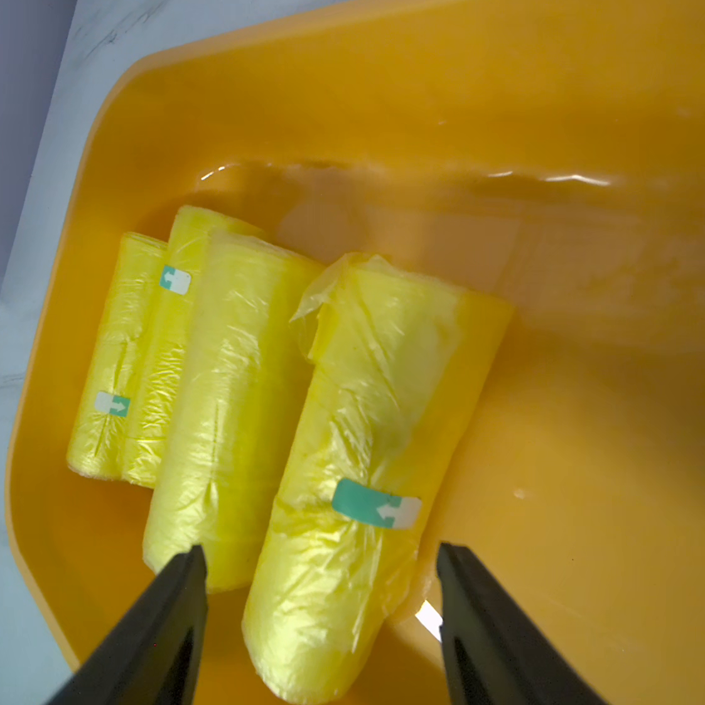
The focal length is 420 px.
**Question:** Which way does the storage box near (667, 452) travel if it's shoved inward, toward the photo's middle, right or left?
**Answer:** left

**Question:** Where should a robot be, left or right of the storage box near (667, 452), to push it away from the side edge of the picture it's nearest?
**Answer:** right

